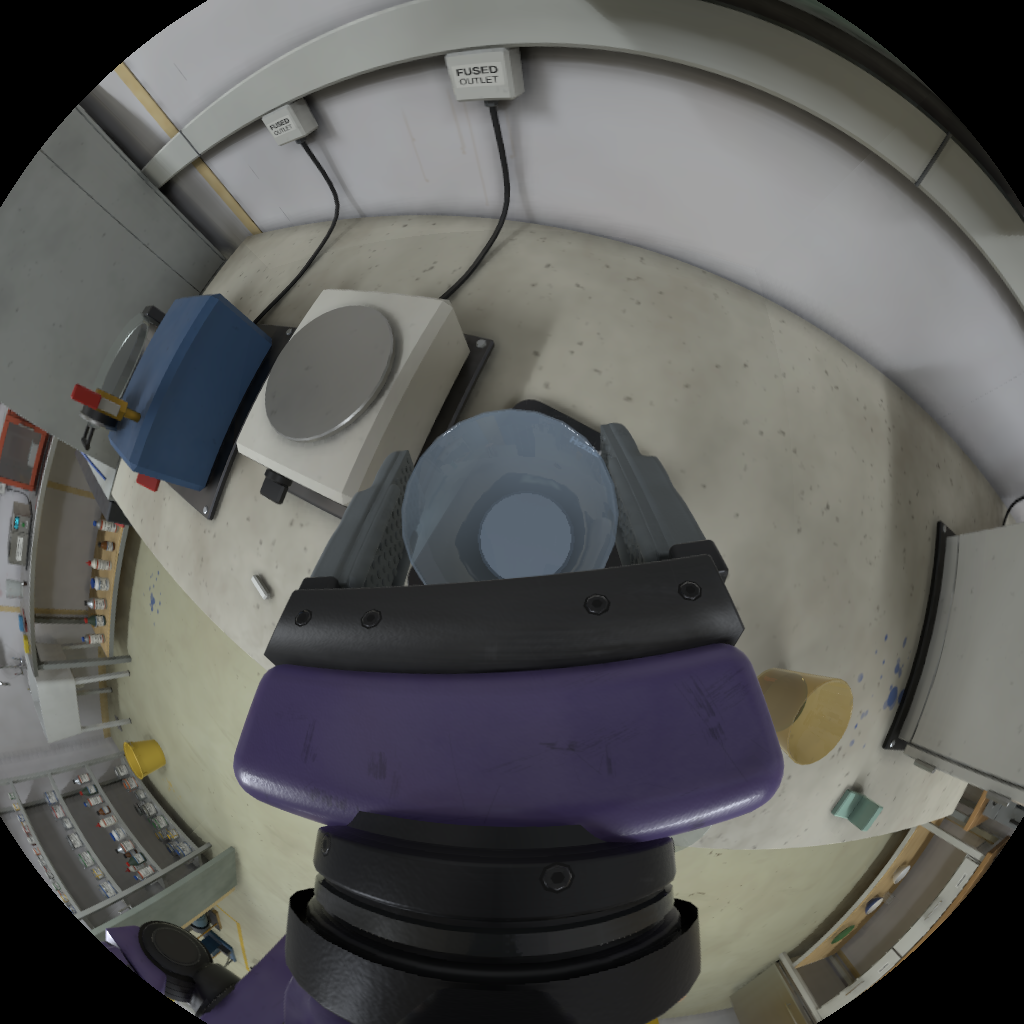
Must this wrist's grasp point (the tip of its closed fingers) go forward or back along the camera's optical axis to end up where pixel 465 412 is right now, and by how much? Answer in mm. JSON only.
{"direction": "forward", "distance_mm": 206}

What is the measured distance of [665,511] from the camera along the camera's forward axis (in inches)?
3.58

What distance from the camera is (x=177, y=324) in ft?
0.891

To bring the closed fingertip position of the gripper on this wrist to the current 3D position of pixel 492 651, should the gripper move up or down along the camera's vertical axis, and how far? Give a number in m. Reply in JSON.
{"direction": "down", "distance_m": 0.044}

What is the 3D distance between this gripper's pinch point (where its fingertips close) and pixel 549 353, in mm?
260

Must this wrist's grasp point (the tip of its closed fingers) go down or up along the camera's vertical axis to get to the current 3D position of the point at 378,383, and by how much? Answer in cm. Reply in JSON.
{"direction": "up", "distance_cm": 8.0}

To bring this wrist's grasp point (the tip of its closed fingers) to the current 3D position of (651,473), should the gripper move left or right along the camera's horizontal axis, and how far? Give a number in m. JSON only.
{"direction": "right", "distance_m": 0.046}

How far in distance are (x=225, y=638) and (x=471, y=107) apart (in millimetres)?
2040

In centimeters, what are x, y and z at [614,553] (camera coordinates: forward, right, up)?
(30.1, 8.9, -3.6)

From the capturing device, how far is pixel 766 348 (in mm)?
334

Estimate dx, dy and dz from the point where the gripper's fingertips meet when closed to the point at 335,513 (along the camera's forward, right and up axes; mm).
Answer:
(192, -182, -22)

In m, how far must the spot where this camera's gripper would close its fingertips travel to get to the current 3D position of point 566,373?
0.244

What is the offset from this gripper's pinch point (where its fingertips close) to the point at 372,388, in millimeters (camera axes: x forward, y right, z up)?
(102, -106, 76)

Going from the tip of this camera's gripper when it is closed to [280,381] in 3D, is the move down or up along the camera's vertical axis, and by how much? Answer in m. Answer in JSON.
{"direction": "up", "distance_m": 0.101}

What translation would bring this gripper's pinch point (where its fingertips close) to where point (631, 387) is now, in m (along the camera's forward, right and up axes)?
(0.191, 0.126, 0.109)

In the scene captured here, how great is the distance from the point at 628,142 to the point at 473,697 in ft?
1.601

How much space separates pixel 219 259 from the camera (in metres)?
0.547

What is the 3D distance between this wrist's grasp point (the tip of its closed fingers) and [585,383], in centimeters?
24.0

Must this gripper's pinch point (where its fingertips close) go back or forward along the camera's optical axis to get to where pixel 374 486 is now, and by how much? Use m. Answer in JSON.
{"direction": "back", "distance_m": 0.027}

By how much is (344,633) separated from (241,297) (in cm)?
76.7
